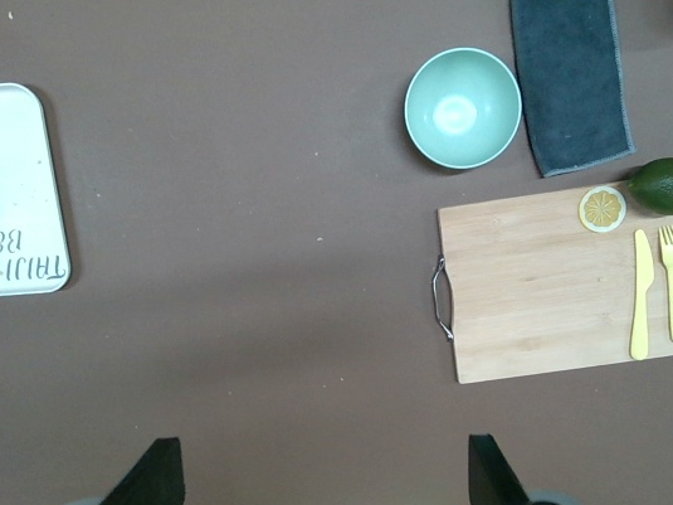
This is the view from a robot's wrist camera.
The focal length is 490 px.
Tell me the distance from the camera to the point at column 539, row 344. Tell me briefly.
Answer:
63.1 cm from the camera.
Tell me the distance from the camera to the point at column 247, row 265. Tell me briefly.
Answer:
64.8 cm from the camera.
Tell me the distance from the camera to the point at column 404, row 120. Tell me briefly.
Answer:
61.1 cm from the camera.
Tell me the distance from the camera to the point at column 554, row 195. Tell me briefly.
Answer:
60.4 cm from the camera.
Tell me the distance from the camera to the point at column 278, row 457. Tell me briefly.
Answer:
68.7 cm from the camera.
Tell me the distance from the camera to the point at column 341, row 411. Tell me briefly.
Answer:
67.1 cm from the camera.
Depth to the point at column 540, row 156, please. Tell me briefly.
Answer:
I'd estimate 60.2 cm.
